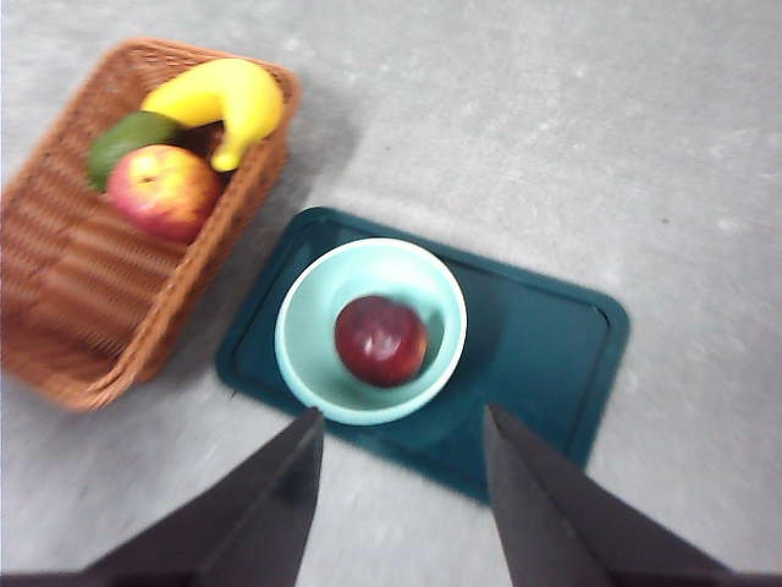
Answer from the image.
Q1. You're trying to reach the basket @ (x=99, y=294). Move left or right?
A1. Left.

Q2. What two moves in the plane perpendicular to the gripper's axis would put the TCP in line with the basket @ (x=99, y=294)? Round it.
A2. 24 cm left / 9 cm down.

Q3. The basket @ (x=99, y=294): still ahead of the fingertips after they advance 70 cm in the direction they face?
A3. No.

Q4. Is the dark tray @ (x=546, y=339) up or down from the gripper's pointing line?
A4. Down.

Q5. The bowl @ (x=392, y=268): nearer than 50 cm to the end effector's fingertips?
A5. Yes.

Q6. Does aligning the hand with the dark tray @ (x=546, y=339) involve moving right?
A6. Yes.

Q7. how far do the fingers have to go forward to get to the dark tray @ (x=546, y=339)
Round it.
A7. 24 cm.

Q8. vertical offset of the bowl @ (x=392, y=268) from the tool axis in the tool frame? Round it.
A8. 5 cm down.

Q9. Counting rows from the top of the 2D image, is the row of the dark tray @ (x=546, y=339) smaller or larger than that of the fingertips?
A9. Smaller.

